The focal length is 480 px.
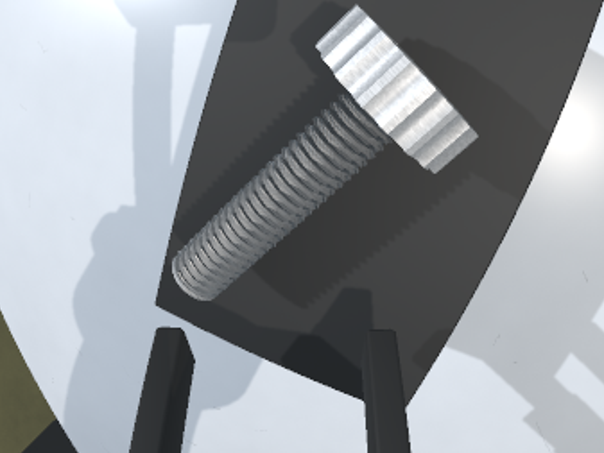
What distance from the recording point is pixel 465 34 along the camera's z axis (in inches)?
4.21

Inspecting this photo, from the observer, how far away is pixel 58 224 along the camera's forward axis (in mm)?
269

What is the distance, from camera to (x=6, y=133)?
26.0 cm

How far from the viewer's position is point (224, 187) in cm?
13.7

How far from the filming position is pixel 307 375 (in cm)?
15.1

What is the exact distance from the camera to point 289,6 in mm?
115

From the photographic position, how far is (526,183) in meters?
0.115

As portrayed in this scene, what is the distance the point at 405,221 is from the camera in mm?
127

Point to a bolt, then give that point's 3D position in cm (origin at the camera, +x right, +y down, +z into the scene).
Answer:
[328,153], at (0.6, -1.5, 9.9)

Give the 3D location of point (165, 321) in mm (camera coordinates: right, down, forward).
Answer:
(-79, 56, 269)

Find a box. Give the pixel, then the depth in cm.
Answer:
(395, 210), 12.6 cm

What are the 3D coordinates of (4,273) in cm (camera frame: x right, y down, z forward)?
(-21.5, 3.7, 30.0)
